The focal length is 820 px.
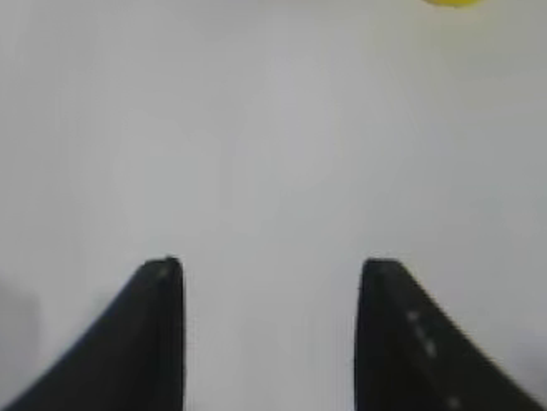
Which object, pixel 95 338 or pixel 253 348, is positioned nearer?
pixel 95 338

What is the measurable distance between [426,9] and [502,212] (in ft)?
0.403

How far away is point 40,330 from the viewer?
1.127 ft

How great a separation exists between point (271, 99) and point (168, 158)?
0.061 meters

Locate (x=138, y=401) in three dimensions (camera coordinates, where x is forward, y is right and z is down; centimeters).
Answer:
(8.7, -1.4, 2.0)

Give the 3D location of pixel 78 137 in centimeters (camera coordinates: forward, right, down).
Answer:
(38.5, -9.2, -3.2)

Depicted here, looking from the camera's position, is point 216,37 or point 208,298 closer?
point 208,298

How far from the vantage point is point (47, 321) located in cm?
34.5

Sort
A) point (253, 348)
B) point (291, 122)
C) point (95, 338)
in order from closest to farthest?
1. point (95, 338)
2. point (253, 348)
3. point (291, 122)

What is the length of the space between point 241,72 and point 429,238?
0.124 m

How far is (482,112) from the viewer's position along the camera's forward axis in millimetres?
408

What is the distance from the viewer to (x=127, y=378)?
0.087 meters

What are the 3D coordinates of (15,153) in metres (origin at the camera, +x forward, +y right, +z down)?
(0.378, -0.120, -0.024)

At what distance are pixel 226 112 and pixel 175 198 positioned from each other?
0.053 metres

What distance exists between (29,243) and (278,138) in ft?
0.406

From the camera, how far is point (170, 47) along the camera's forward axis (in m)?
0.413

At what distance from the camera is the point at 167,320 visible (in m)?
0.101

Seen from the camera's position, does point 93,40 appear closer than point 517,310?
No

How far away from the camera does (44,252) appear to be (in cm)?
35.8

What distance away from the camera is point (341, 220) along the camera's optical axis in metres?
0.376

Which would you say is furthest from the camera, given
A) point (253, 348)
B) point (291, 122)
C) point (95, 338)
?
point (291, 122)

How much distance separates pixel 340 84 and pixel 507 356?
14.9 cm

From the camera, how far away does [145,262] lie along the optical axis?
36.0cm
